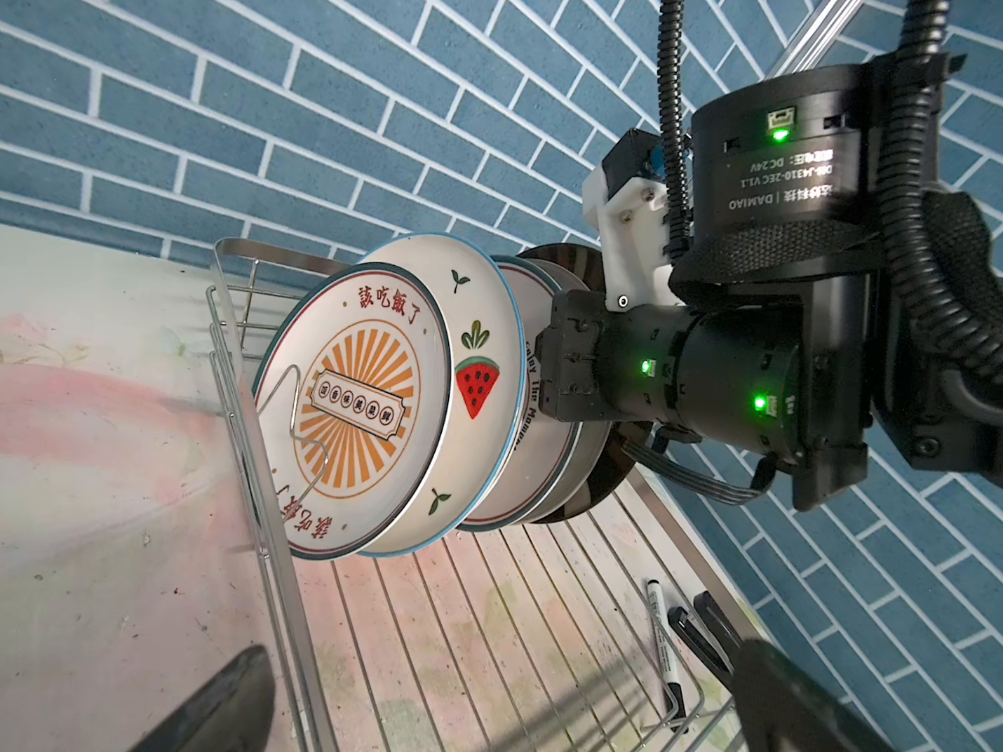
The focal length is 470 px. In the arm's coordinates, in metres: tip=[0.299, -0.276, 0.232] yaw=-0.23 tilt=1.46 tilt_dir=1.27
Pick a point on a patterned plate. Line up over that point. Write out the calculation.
Patterned plate: at (354, 372)
Going straight down, the gripper lands: below the image
Gap right in the image ≈ -0.041 m
Gap up in the image ≈ 0.225 m
Image right, in the arm's axes = (cos(yaw), sin(yaw)) = (cos(-0.23), sin(-0.23)) = (0.974, -0.228)
Image up, in the arm's axes = (-sin(yaw), cos(yaw)) = (0.228, 0.974)
Move = gap right * image right + gap up * image up = -0.041 * (0.974, -0.228) + 0.225 * (0.228, 0.974) = (0.011, 0.228) m
Target = tip + move = (0.299, -0.276) + (0.011, 0.228) = (0.310, -0.048) m
Length of the move = sqrt(0.011^2 + 0.228^2) = 0.228 m
Already lined up (within 0.02 m)? 0.228 >= 0.02, so no
